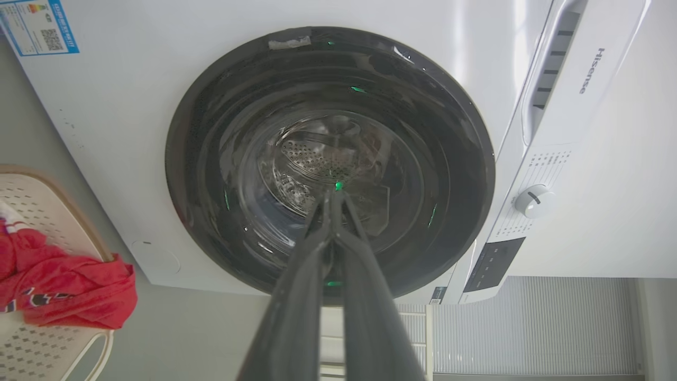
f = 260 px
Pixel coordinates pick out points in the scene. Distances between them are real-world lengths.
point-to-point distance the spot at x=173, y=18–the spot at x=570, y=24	482 millimeters
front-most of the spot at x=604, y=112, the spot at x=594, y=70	The spot at x=594, y=70
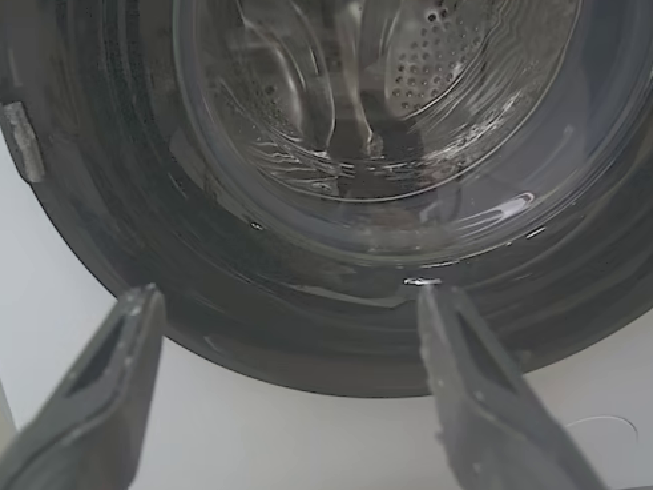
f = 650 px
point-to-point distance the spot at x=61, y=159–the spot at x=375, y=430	354 millimeters
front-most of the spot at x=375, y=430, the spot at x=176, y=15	The spot at x=176, y=15
